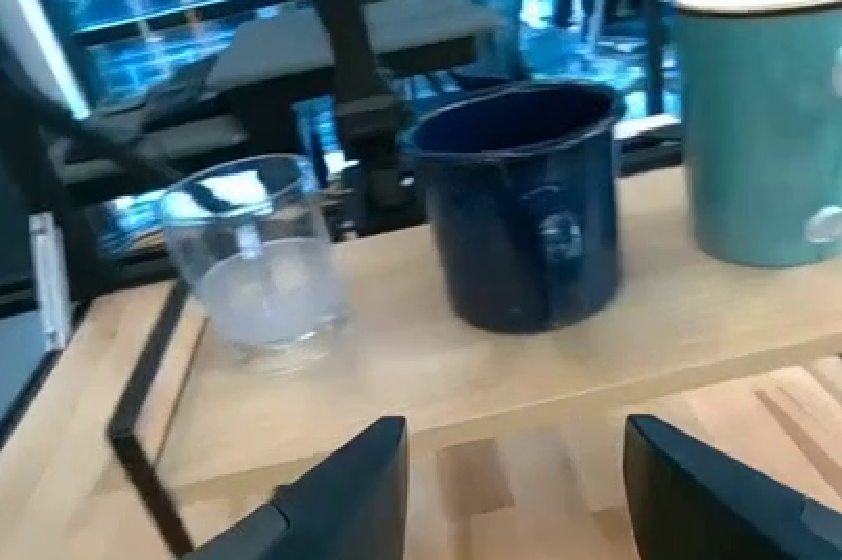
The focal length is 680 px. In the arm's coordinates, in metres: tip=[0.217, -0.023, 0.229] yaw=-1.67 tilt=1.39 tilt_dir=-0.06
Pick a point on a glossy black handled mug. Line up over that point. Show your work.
Glossy black handled mug: at (515, 151)
Going straight down, the gripper lands: below the picture
Offset right in the picture ≈ 0.010 m
Offset up in the picture ≈ 0.174 m
Picture right, in the arm's axes = (cos(yaw), sin(yaw)) = (cos(-1.67), sin(-1.67)) = (-0.099, -0.995)
Picture up, in the arm's axes = (-sin(yaw), cos(yaw)) = (0.995, -0.099)
Move = offset right * picture right + offset up * picture up = 0.010 * (-0.099, -0.995) + 0.174 * (0.995, -0.099) = (0.172, -0.027) m
Goal = tip + move = (0.217, -0.023) + (0.172, -0.027) = (0.389, -0.050) m
Distance to move = sqrt(0.172^2 + (-0.027)^2) = 0.174 m
Already lined up (within 0.02 m)? 0.174 >= 0.02, so no
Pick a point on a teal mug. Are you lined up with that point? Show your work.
Teal mug: at (788, 30)
Going straight down, the gripper lands: below the picture
Offset right in the picture ≈ 0.119 m
Offset up in the picture ≈ 0.196 m
Picture right, in the arm's axes = (cos(yaw), sin(yaw)) = (cos(-1.67), sin(-1.67)) = (-0.099, -0.995)
Picture up, in the arm's axes = (-sin(yaw), cos(yaw)) = (0.995, -0.099)
Move = offset right * picture right + offset up * picture up = 0.119 * (-0.099, -0.995) + 0.196 * (0.995, -0.099) = (0.183, -0.138) m
Goal = tip + move = (0.217, -0.023) + (0.183, -0.138) = (0.400, -0.161) m
Distance to move = sqrt(0.183^2 + (-0.138)^2) = 0.229 m
Lined up (within 0.02 m)? 0.229 >= 0.02, so no
